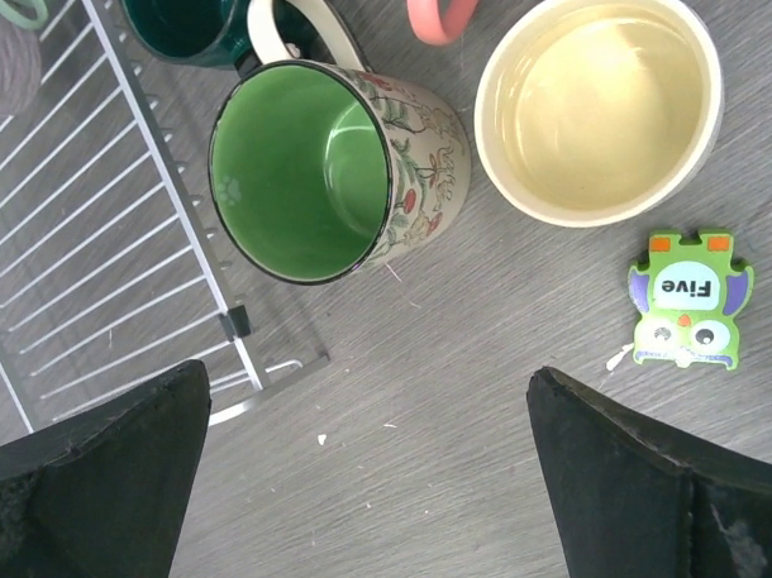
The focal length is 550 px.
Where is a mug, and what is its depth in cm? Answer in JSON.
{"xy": [599, 106], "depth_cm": 28.0}
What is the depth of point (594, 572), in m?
0.11
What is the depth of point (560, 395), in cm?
12.4
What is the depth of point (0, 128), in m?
0.51
